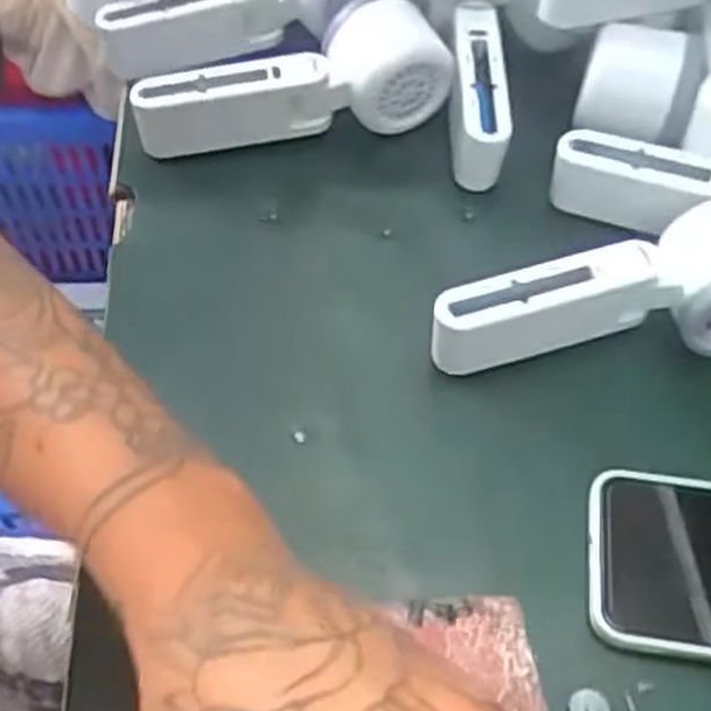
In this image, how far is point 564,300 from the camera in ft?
1.327

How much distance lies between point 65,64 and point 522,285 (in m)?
0.678

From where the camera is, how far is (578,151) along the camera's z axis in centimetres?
45.8

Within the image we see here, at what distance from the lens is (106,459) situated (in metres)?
0.264

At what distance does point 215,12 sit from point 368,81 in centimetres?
10.1

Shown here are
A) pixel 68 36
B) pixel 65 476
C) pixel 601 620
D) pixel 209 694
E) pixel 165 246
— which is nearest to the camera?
pixel 209 694

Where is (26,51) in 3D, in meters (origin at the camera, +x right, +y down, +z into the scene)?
(-0.337, -0.310, 0.923)

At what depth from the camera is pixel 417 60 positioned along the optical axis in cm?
47.0

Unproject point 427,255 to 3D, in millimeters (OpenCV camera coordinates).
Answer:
(36, -50, 468)

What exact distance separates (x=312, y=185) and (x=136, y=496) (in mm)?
271

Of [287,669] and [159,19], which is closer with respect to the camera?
[287,669]

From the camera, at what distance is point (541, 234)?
0.485 meters

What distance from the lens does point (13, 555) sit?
550 mm

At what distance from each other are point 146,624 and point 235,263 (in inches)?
10.14

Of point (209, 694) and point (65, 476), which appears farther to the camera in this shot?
point (65, 476)

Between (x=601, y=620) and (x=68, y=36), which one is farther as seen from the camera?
(x=68, y=36)

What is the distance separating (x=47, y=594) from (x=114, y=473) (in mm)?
295

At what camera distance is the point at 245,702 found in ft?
0.727

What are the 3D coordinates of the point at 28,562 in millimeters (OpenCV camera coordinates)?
(-198, 125, 543)

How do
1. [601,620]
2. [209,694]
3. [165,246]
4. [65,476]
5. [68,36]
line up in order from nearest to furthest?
[209,694]
[65,476]
[601,620]
[165,246]
[68,36]

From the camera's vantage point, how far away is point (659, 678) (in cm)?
35.8

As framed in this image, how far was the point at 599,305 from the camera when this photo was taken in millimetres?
410

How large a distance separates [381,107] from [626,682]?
0.301m
